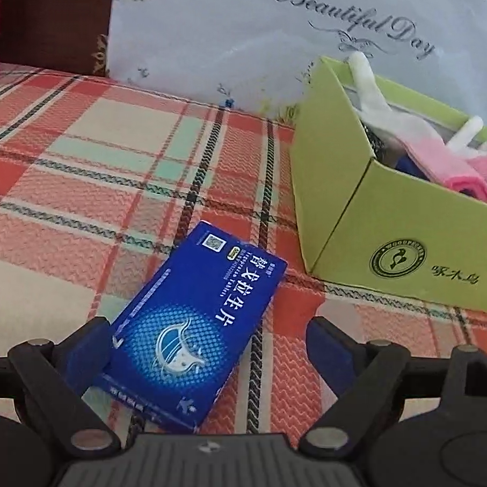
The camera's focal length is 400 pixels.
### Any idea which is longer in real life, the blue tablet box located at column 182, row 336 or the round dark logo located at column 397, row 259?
The blue tablet box

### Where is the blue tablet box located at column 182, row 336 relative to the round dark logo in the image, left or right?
Left

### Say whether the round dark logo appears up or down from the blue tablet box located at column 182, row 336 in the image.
Up

